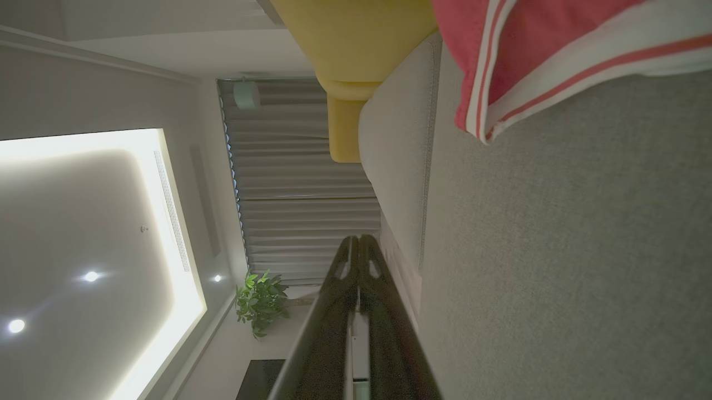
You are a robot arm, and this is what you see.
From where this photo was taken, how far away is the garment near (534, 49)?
About 13.2 centimetres.
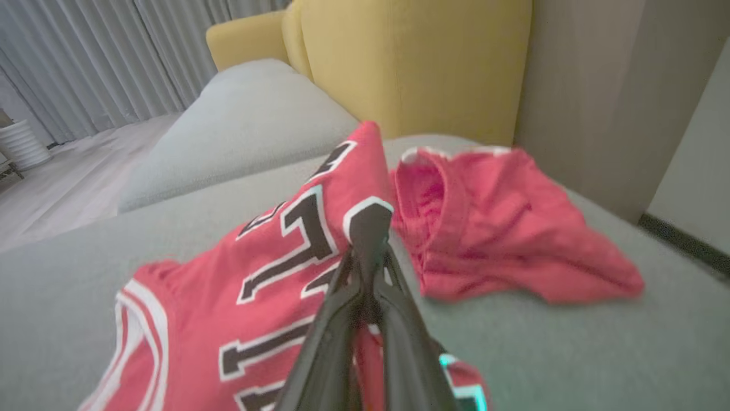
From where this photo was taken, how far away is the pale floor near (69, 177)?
About 183.1 centimetres.
